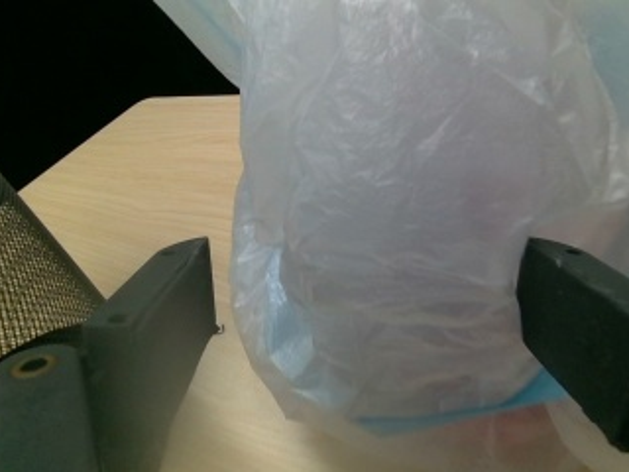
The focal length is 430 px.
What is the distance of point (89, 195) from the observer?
50.4 cm

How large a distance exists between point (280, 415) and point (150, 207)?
28.5 cm

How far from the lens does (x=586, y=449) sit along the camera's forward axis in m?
0.183

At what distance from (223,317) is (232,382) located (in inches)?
2.11

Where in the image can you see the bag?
(419, 227)

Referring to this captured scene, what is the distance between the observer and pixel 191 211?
0.418m

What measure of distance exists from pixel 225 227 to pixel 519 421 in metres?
0.272

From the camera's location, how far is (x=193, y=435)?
0.248m

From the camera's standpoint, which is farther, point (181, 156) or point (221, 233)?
point (181, 156)

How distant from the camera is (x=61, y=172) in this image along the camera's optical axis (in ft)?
1.897

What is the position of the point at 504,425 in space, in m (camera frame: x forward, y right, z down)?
(0.201, 0.091, 0.091)

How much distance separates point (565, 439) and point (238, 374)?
0.587 ft

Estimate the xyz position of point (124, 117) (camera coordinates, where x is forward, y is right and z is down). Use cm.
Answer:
(66.2, -29.1, -18.3)

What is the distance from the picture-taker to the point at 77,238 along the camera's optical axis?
1.453ft

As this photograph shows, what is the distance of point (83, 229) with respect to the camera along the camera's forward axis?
45.4 centimetres

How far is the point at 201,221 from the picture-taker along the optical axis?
0.400 m
